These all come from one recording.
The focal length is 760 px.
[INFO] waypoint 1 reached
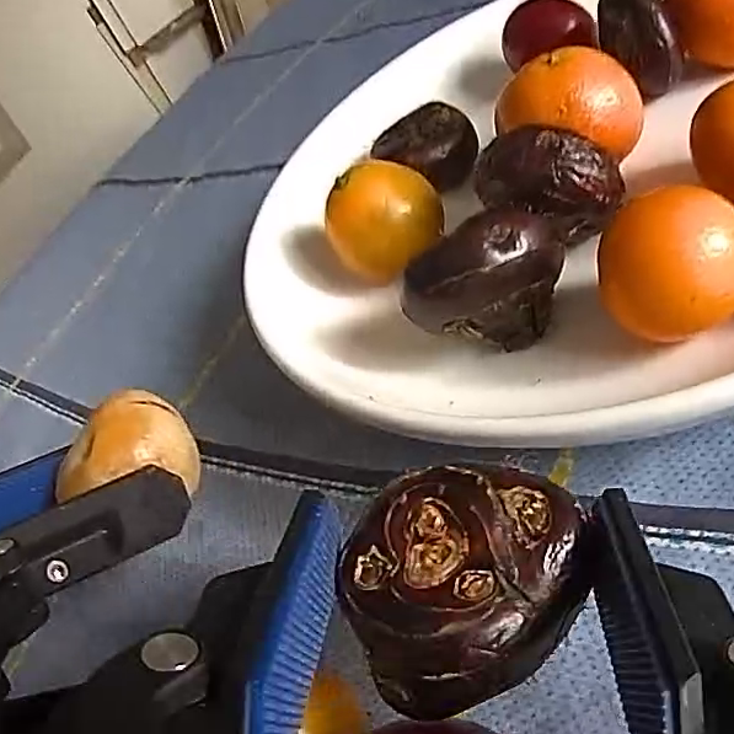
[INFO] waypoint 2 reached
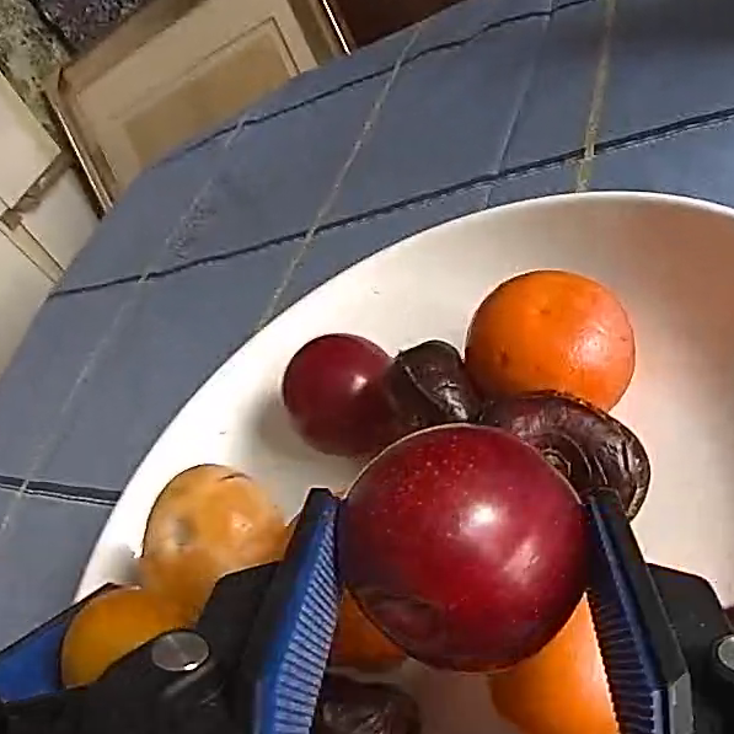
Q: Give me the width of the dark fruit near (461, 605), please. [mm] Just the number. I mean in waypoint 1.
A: 40
